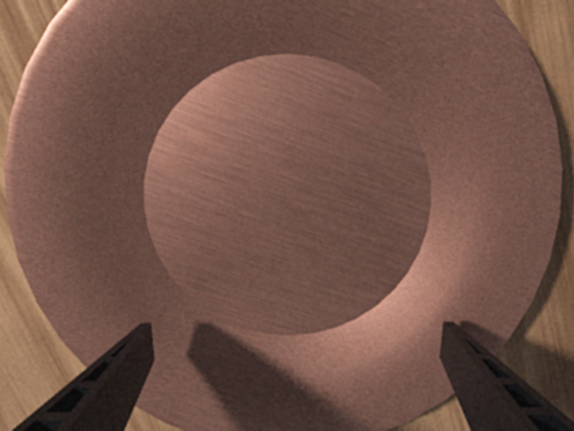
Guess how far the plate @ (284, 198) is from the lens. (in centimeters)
17.8
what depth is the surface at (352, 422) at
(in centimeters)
18.5
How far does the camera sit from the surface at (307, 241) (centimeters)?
18.2
